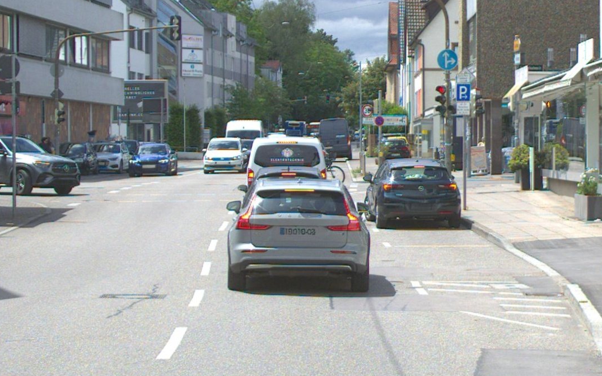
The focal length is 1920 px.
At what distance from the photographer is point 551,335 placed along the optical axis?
63.4 feet

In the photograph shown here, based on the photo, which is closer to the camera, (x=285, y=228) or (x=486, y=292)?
(x=285, y=228)

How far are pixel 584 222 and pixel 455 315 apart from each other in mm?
18396

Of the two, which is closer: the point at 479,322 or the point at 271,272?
the point at 479,322

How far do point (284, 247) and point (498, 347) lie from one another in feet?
21.5

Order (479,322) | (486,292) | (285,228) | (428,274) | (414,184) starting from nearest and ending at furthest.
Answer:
(479,322) < (285,228) < (486,292) < (428,274) < (414,184)

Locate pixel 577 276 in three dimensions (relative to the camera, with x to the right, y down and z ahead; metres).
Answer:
(4.11, 1.30, 28.39)

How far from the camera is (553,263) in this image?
30876 millimetres

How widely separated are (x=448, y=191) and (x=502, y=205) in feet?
25.5

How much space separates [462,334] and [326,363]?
3252 millimetres

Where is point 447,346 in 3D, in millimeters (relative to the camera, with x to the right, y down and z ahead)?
(1374, 1476, 17945)

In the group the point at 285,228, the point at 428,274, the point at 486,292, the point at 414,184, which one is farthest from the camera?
the point at 414,184

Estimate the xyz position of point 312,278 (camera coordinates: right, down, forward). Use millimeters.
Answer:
(145, 1169, 24933)

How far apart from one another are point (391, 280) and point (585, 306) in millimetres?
5014

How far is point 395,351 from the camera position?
17399 mm

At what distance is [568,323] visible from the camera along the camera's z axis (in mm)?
20802

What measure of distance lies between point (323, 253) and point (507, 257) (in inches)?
347

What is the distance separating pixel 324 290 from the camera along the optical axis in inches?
1015

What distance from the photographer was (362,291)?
1018 inches

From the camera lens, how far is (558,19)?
71735 millimetres

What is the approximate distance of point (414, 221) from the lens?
4325cm

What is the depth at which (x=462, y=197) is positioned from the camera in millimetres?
40227

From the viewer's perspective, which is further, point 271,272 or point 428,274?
point 428,274
